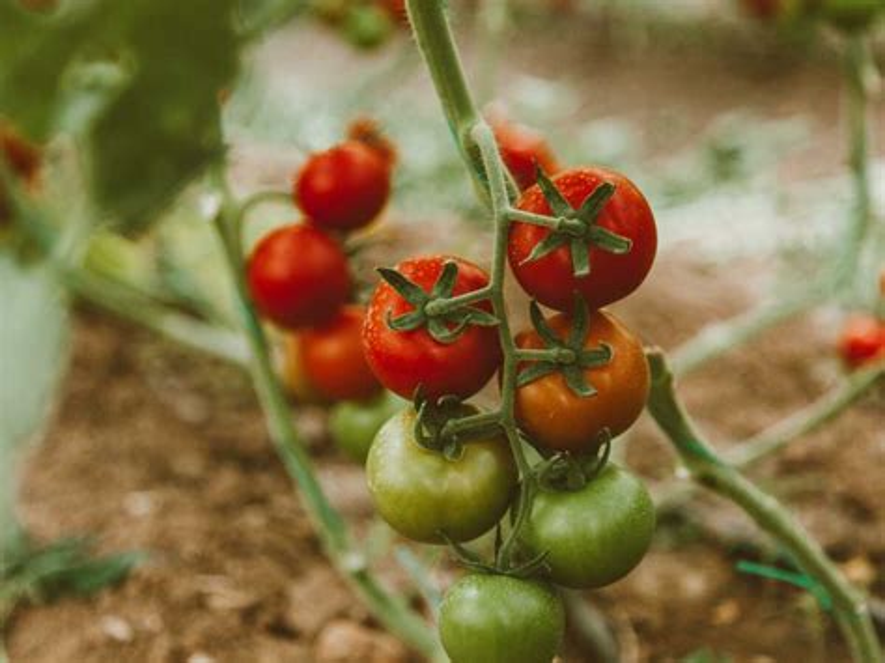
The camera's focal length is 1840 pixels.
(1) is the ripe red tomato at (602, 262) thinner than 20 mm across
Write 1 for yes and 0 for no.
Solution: 0
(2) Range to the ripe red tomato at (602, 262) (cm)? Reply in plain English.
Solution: Relative to the camera, the ripe red tomato at (602, 262) sits at a depth of 56.5 cm.
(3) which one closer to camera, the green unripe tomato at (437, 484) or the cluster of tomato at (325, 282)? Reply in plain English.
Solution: From the camera's viewpoint, the closer of the green unripe tomato at (437, 484) and the cluster of tomato at (325, 282) is the green unripe tomato.
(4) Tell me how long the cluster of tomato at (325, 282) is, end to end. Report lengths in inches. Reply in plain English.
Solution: Measured along its longest side, the cluster of tomato at (325, 282) is about 5.0 in.
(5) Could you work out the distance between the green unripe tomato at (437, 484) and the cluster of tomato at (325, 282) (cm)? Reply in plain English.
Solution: The distance separating the green unripe tomato at (437, 484) and the cluster of tomato at (325, 282) is roughly 18.4 cm.
